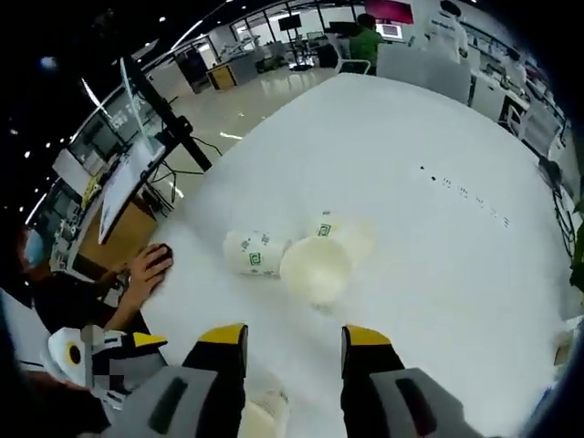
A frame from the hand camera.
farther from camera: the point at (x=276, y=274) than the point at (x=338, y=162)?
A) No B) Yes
A) No

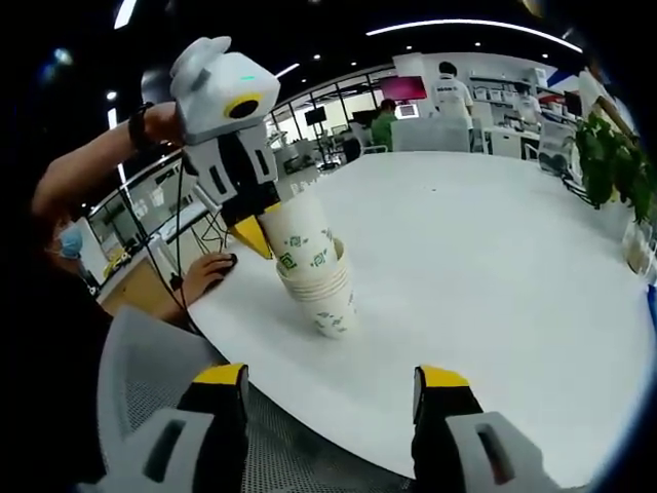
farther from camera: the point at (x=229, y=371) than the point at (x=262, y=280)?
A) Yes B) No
B) No

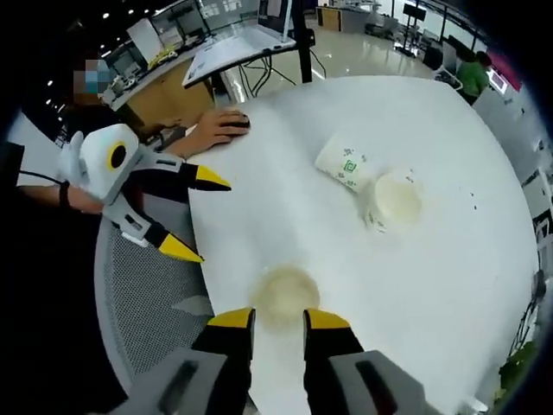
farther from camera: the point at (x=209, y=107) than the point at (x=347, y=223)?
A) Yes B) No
A) Yes

